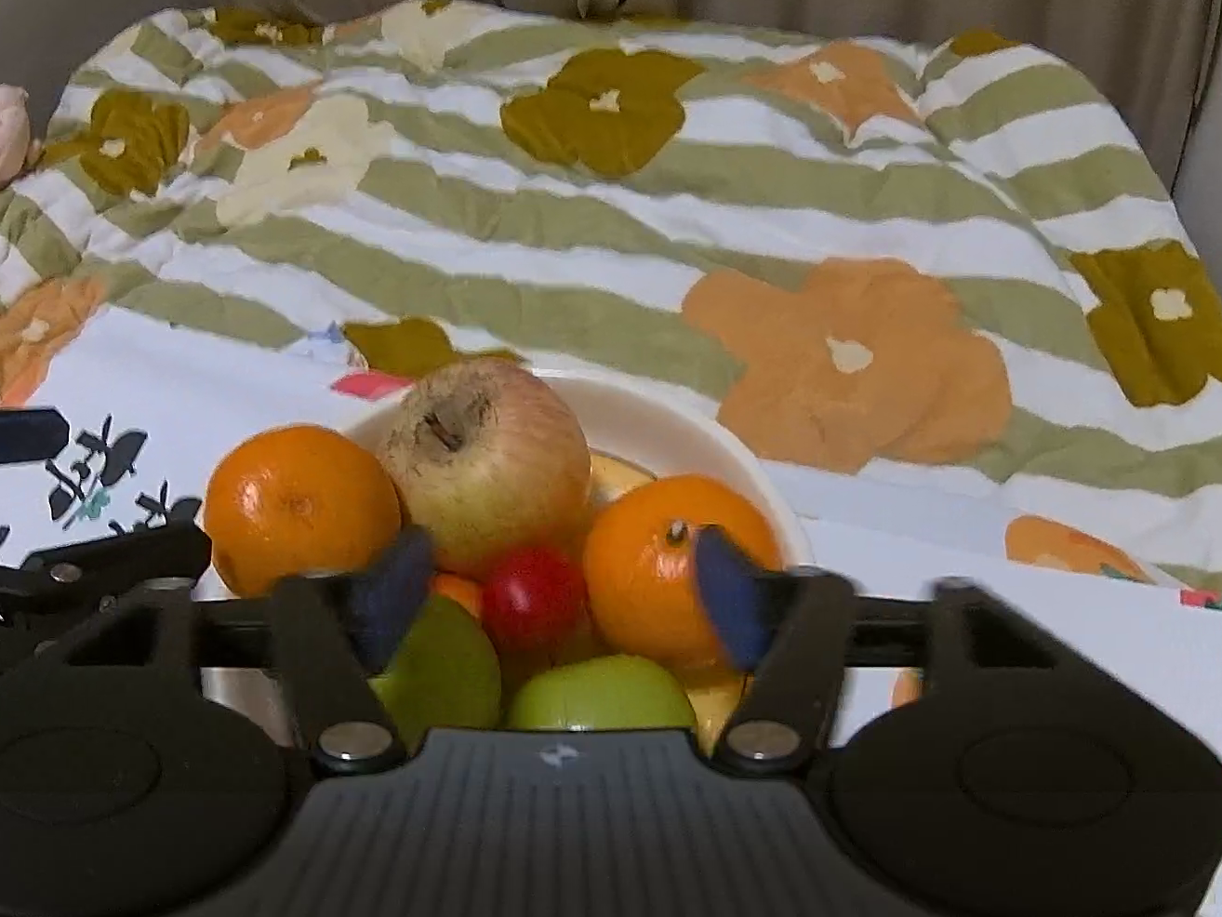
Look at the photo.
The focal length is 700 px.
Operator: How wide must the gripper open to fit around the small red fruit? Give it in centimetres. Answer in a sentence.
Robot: The real width of the small red fruit is roughly 3.0 centimetres.
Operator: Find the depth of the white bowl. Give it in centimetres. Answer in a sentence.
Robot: The white bowl lies at roughly 23.5 centimetres from the camera.
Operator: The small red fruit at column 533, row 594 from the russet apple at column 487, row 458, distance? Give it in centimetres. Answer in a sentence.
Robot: Measured in 3D, the distance from the small red fruit to the russet apple is 4.3 centimetres.
